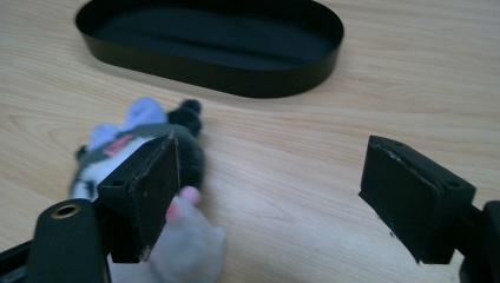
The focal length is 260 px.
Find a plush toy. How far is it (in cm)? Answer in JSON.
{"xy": [169, 263], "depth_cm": 11.0}
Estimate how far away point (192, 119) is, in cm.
17.2
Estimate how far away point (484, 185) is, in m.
0.166
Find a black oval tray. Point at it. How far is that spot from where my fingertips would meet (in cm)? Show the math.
Where the fingertips would meet: at (269, 156), depth ≈ 11.2 cm
Black oval tray: at (250, 48), depth ≈ 27.6 cm
Ahead = object depth - fingertip depth = 27.6 - 11.2 = 16.4 cm
Right of the fingertips ≈ -0.8 cm
Down from the fingertips ≈ -10.6 cm
Straight-line distance = sqrt(ahead^2 + right^2 + down^2) = sqrt(16.4^2 + (-0.8)^2 + (-10.6)^2) = 19.5 cm
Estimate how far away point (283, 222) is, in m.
0.153
